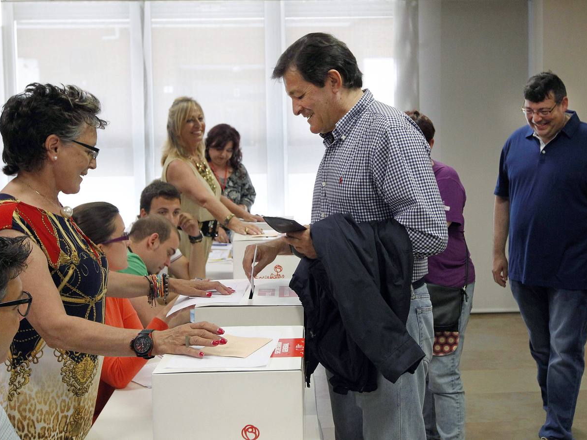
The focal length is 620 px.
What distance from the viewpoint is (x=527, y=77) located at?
510 centimetres

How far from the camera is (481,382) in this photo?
144 inches

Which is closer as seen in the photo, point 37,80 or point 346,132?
point 346,132

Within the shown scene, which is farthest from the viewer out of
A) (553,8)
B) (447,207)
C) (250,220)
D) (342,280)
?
(553,8)

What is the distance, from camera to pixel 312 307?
1.49 meters

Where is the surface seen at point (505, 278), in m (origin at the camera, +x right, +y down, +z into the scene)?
(1.08, 0.30, 3.14)

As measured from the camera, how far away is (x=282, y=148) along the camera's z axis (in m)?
5.59

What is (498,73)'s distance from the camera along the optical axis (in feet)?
16.8

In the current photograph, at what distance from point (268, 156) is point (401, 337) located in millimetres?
4320

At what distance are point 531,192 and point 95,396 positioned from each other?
2.06m

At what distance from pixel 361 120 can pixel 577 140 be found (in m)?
1.58

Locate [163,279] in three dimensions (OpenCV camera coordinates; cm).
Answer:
(-40, 18, 189)

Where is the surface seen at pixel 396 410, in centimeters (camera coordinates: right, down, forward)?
(25, 46, 150)

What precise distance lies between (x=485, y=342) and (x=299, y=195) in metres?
2.06

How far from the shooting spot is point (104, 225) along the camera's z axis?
2185 millimetres

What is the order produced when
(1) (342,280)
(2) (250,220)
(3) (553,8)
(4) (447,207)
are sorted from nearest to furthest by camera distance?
(1) (342,280) → (4) (447,207) → (2) (250,220) → (3) (553,8)

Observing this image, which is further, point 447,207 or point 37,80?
point 37,80

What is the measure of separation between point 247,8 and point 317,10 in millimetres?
606

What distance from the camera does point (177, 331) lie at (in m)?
1.27

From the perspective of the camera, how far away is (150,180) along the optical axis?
5495 mm

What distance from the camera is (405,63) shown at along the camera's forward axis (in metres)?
5.34

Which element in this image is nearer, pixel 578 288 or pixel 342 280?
pixel 342 280

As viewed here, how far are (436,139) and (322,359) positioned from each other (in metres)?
3.99
